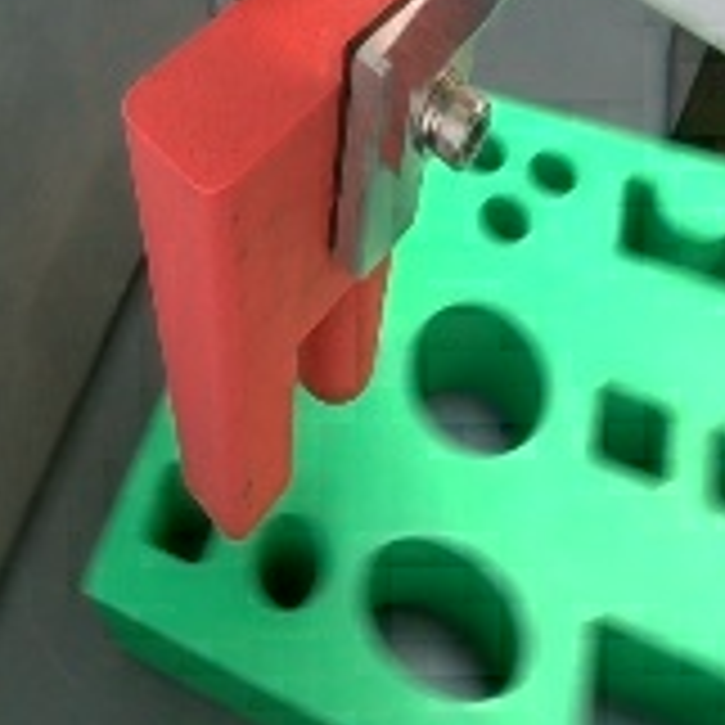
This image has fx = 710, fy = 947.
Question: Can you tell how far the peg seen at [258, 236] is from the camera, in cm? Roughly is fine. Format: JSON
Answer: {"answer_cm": 12}

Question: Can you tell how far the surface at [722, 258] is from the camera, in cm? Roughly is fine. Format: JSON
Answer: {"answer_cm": 34}

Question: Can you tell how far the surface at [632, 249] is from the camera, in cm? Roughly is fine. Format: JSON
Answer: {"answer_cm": 34}

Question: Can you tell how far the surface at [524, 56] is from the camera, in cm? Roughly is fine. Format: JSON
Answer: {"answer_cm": 44}

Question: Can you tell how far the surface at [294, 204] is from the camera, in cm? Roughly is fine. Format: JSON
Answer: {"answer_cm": 12}

